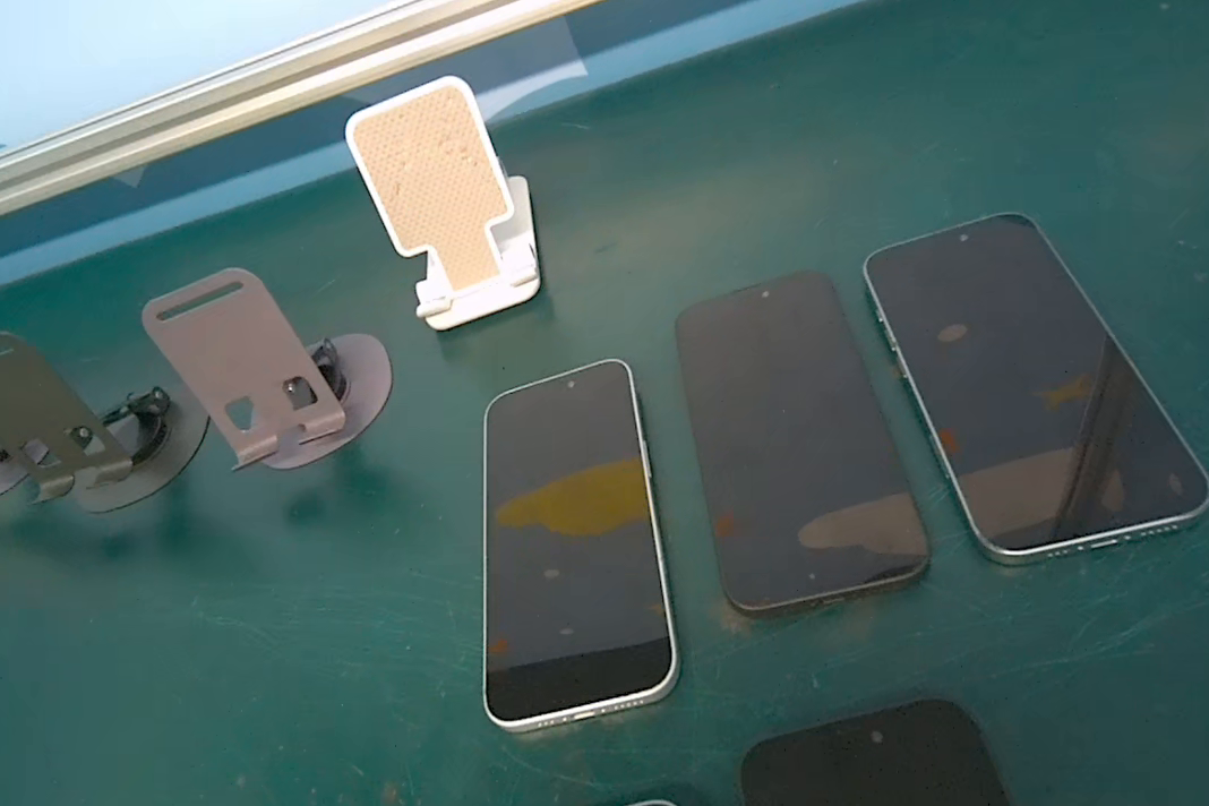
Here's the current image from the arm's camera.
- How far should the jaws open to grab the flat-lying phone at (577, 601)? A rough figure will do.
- around 7 centimeters
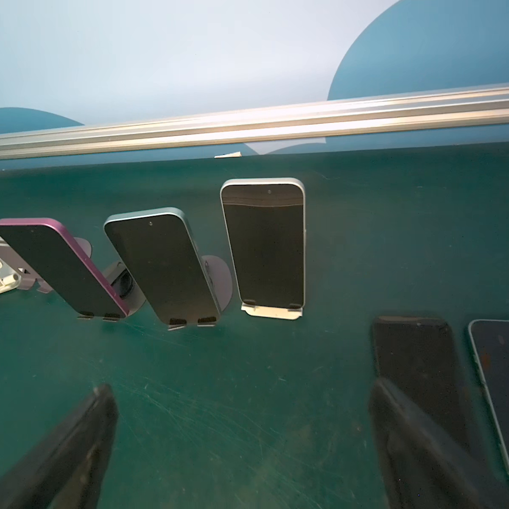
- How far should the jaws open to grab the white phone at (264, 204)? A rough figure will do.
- around 7 centimeters
